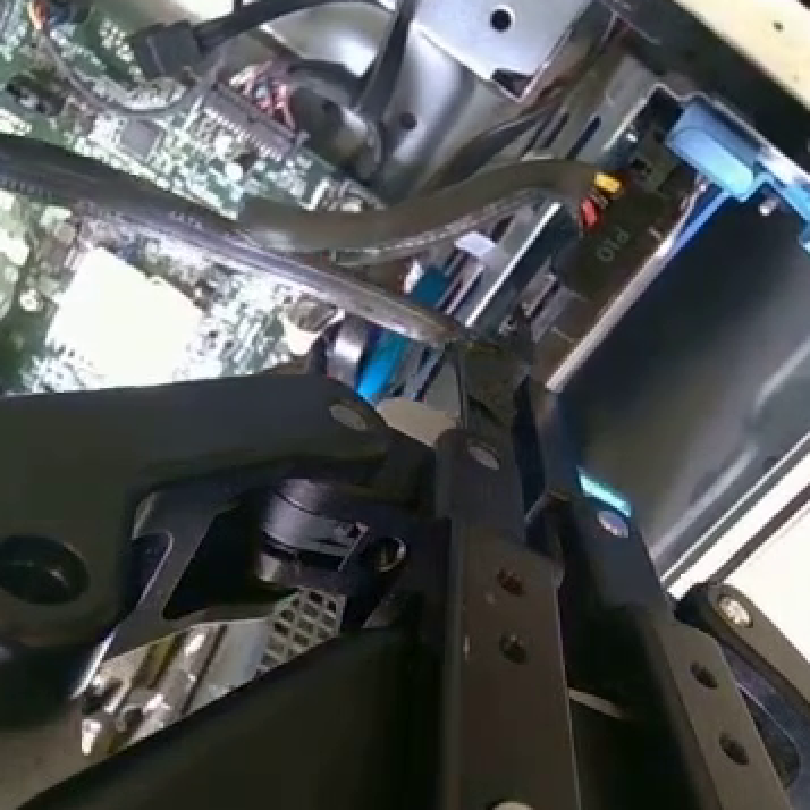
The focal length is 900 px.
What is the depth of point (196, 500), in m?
0.090
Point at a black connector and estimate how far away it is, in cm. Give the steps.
Location: (162, 48)
Edge pixels: (137, 61), (196, 37)
Apparent size = sqrt((196 - 137)^2 + (61 - 37)^2) = 64 px
Real size: about 1.9 cm
Distance = focal length * real size / apparent size = 900 * 1.9 / 64 = 26.7 cm
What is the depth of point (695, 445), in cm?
22.7
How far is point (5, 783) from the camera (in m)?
0.064
